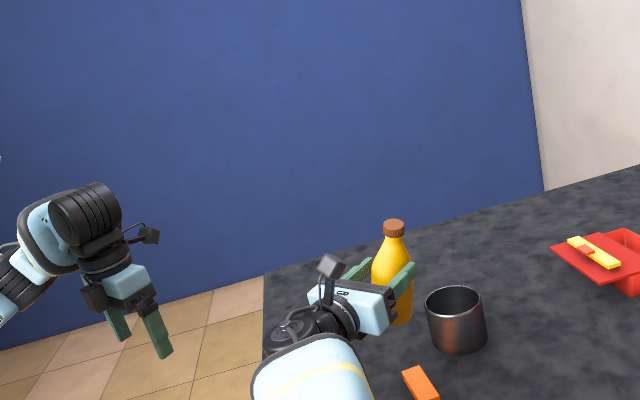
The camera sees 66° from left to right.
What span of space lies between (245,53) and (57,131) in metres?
1.21

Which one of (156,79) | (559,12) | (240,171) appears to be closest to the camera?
(559,12)

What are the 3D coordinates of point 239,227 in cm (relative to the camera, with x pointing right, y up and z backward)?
(-52.6, -18.0, -323.0)

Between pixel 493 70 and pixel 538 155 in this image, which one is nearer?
pixel 493 70

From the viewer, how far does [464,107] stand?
3140 millimetres

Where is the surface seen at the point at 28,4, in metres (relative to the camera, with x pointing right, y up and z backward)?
(-1.604, 1.076, -2.722)

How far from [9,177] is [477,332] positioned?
9.891 feet

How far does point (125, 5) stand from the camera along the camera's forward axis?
277.2cm

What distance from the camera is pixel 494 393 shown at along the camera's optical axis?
0.84m

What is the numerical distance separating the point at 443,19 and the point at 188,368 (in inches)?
96.39

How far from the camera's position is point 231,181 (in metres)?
3.13

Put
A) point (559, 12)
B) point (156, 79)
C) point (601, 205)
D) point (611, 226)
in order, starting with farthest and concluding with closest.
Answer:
point (156, 79)
point (559, 12)
point (601, 205)
point (611, 226)

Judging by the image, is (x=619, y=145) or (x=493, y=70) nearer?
(x=619, y=145)

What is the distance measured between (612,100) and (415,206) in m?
1.31

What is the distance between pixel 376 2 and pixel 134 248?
7.038 feet

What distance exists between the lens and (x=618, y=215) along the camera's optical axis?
4.222 feet

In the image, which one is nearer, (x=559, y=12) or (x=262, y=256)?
(x=559, y=12)

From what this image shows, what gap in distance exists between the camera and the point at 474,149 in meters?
3.23

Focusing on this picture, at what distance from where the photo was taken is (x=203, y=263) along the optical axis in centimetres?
328.0

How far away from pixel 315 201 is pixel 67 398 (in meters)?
1.77

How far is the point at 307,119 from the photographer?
3.06 m

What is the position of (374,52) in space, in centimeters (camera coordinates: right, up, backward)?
(32.9, 88.9, -298.3)

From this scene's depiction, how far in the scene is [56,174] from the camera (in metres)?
3.01
